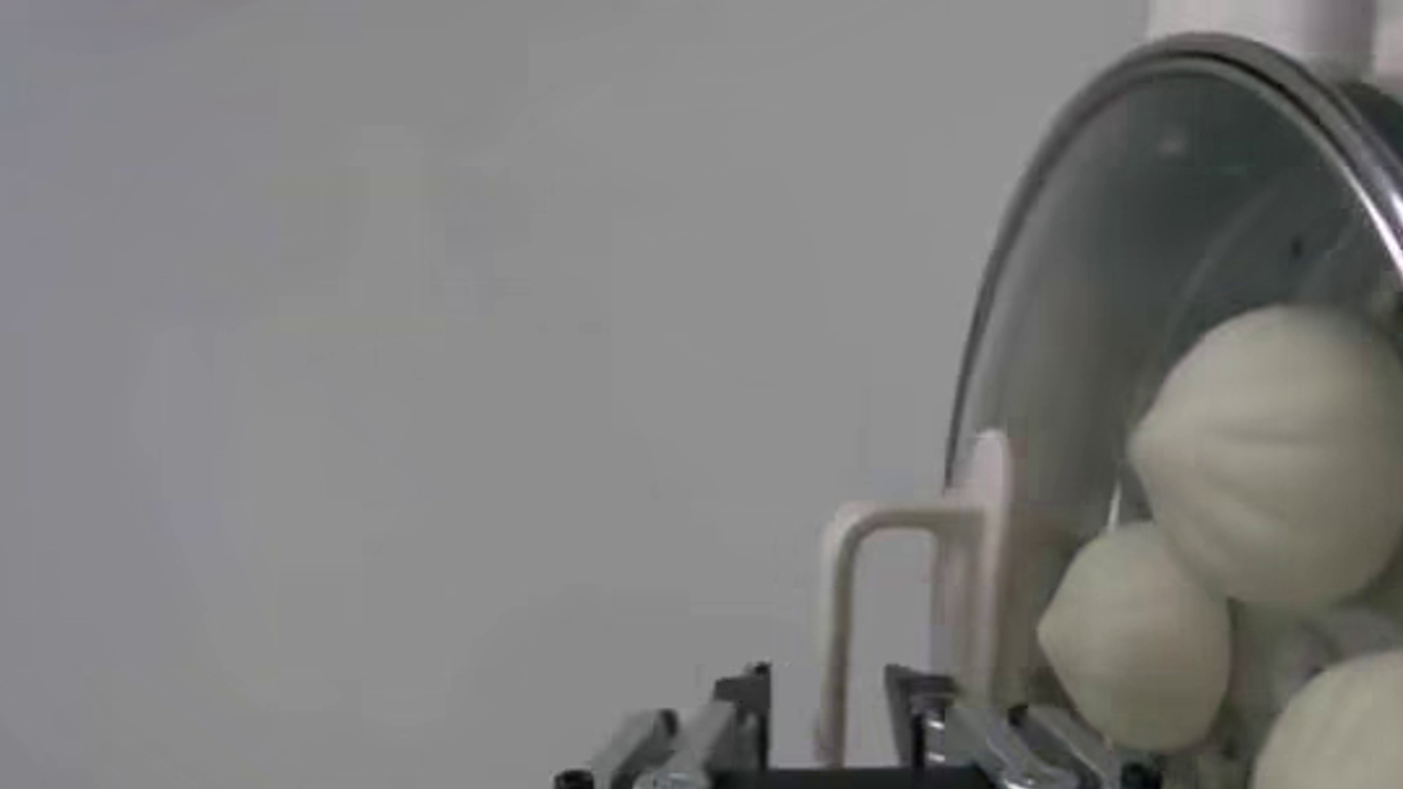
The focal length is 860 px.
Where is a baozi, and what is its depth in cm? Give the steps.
Pixel: (1279, 441)
Edge pixels: (1186, 558), (1391, 354)
Size in the image = sqrt((1391 - 1186)^2 + (558 - 354)^2) = 289 px
Actual size: about 6.6 cm
Depth = focal length * actual size / size in the image = 860 * 6.6 / 289 = 19.6 cm
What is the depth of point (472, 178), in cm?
48.7
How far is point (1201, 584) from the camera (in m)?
0.27
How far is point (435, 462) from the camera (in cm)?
50.6
